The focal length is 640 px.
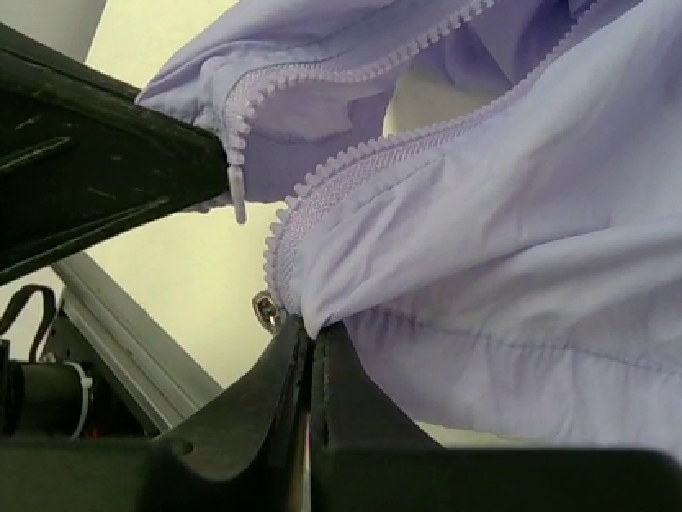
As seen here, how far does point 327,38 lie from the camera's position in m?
0.169

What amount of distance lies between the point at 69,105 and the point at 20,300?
0.545 m

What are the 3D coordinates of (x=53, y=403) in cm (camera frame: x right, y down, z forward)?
(-21.0, 10.7, 46.5)

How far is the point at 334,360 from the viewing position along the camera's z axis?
0.112 metres

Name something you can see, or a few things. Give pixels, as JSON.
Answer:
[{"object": "zipper teeth", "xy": [344, 161]}, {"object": "small metal slider", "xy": [264, 309]}]

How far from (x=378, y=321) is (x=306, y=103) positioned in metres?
0.061

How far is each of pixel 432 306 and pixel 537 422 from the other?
0.052m

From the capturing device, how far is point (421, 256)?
0.158 meters

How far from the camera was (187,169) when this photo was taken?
0.150 metres

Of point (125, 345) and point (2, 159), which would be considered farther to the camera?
point (125, 345)

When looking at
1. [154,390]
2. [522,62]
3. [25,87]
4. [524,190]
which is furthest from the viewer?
[154,390]

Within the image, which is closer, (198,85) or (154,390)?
(198,85)

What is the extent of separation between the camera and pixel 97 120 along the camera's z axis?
0.468 feet

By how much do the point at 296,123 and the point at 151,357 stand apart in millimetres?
336

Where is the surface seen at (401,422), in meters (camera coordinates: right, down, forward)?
(0.008, 0.022, 0.085)

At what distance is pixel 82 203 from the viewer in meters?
0.152

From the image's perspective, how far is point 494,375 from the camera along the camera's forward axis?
19.0cm

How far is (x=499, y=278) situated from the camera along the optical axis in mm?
177
